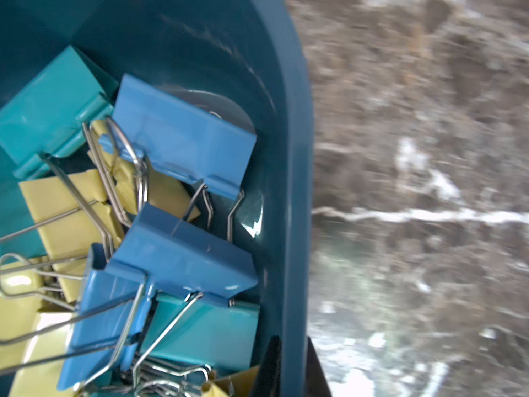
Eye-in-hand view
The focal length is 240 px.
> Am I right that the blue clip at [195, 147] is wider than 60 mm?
No
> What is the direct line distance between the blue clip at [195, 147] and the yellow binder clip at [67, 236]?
About 67 mm
